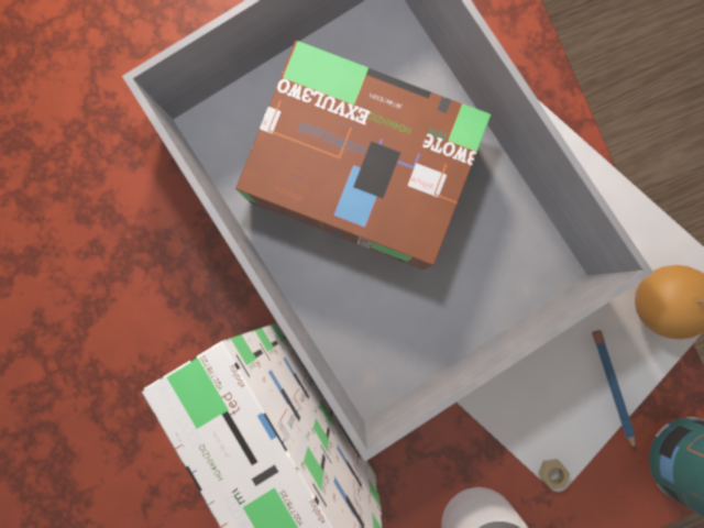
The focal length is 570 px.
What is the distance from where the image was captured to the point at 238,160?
2.037ft

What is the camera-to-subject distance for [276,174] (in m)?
0.538

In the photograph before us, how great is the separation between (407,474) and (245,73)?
1.534 ft

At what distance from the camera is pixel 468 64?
579 mm

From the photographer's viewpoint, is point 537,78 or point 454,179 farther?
point 537,78

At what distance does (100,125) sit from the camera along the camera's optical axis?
24.65 inches

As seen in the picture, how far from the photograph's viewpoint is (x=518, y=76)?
50.8 centimetres

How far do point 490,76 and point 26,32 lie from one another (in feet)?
1.664

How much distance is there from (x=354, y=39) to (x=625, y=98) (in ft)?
3.137

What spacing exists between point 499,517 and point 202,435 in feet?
1.078

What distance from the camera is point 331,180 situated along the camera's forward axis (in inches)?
21.17

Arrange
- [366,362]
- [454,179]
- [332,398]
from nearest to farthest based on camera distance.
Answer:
[332,398]
[454,179]
[366,362]

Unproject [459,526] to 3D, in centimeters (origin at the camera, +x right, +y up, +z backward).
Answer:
(10.2, -25.0, -54.2)

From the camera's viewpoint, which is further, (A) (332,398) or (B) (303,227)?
(B) (303,227)

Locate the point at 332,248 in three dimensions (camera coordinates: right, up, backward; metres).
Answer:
(-0.021, 0.017, -0.615)

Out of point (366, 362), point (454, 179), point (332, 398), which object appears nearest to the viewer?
point (332, 398)

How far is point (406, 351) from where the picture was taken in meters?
0.609

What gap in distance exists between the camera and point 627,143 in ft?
4.342

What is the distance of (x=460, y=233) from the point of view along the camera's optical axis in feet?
2.023

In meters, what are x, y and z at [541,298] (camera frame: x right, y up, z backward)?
(0.204, -0.037, -0.613)

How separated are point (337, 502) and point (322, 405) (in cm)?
17.6

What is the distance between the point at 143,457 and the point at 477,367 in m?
0.364
